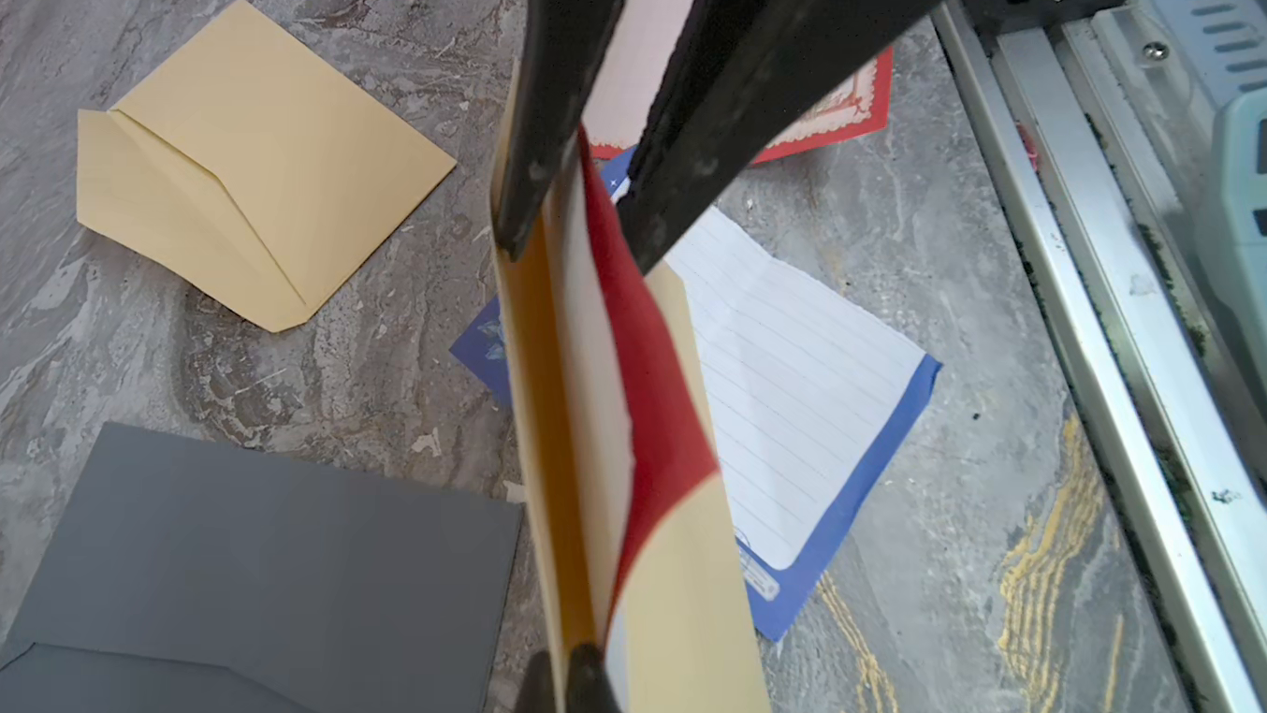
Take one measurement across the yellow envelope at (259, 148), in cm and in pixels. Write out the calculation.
Physical size ≈ 14.4 cm
Opposite edges: (168, 268), (325, 63)
Size in pixels = √((325 - 168)² + (268 - 63)²) = 258 px
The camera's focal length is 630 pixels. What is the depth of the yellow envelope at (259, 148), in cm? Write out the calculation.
Distance from the camera = focal length × physical size / size in pixels = 630 × 14.4 / 258 = 35.2 cm
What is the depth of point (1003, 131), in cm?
28.7
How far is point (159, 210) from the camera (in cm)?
33.7
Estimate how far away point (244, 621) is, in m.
0.26
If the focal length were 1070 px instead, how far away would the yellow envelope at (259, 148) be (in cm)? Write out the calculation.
Distance from the camera = focal length × physical size / size in pixels = 1070 × 14.4 / 258 = 59.7 cm
